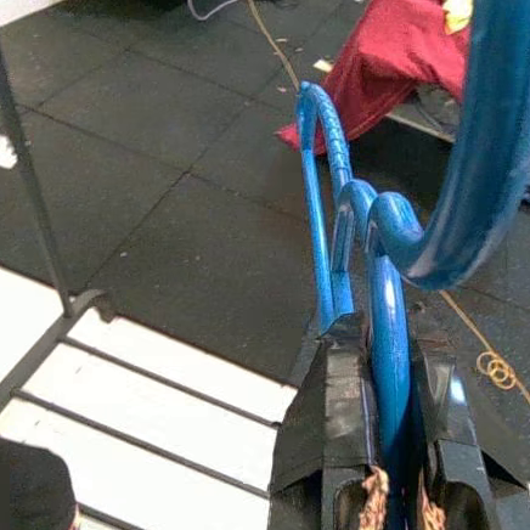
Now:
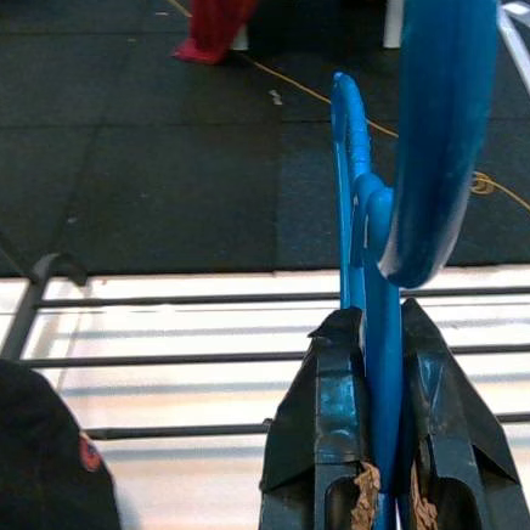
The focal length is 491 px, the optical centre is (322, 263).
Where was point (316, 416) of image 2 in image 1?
on the gripper
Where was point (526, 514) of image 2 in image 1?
on the gripper
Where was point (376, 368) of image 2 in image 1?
on the gripper
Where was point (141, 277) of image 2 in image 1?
[162, 338]
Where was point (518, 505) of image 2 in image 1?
on the gripper
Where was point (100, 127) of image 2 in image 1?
[185, 174]
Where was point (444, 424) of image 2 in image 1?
on the gripper
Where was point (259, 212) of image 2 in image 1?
[293, 318]
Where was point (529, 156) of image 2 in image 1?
out of view
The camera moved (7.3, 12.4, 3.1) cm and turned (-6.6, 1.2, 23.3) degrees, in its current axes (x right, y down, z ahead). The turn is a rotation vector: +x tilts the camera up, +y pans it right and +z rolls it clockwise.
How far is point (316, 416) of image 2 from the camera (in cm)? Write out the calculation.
Match in image 1: it moves with the camera, so can't triangulate
Depth ≈ 6.9 cm
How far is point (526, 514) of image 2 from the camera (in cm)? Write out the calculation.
Match in image 1: it moves with the camera, so can't triangulate
Depth ≈ 6.2 cm
